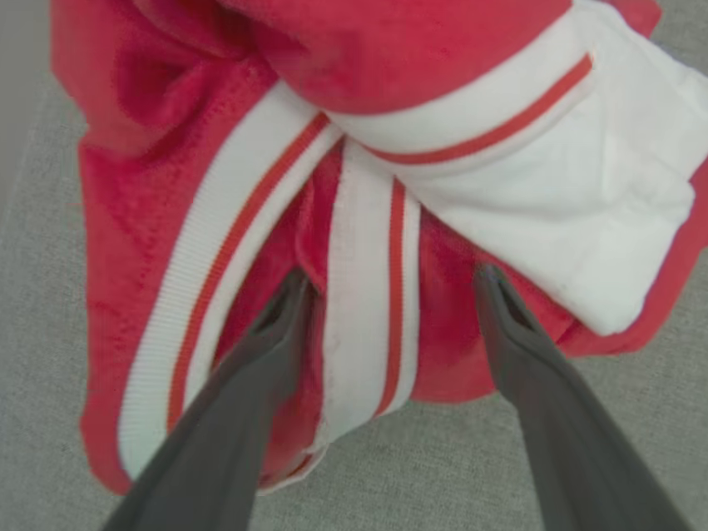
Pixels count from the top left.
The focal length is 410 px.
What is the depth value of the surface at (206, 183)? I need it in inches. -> It's 3.5 in away.
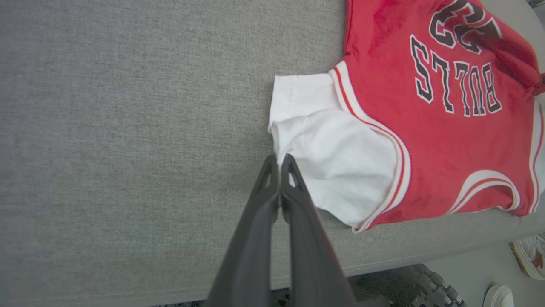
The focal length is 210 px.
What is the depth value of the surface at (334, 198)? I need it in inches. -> It's 6.0 in away.
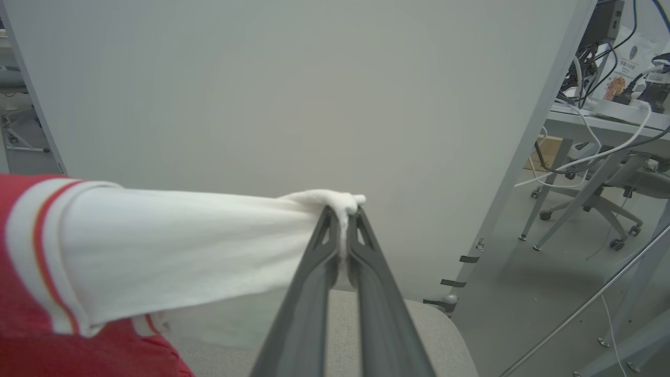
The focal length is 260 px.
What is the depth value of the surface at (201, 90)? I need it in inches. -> It's 22.3 in away.
